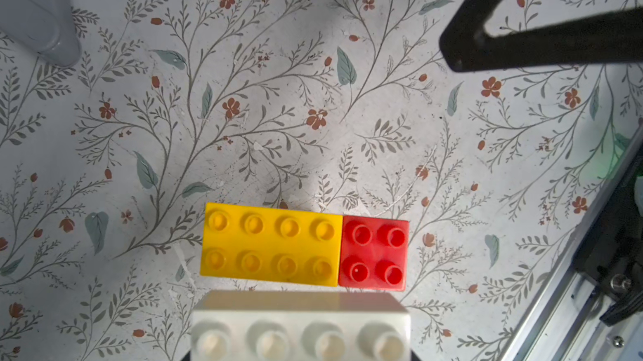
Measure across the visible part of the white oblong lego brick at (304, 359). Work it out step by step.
True size ≈ 6.2 cm
Edges: (190, 359), (410, 359)
Apparent size = 410 - 190 = 220 px
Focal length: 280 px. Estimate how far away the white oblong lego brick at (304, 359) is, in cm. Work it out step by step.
Distance = focal length · true size / apparent size = 280 · 6.2 / 220 = 7.9 cm
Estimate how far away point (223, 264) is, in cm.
12.5
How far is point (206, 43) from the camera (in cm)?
24.6
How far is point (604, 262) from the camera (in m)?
0.247
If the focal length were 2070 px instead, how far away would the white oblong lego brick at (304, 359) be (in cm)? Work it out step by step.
Distance = focal length · true size / apparent size = 2070 · 6.2 / 220 = 58.3 cm
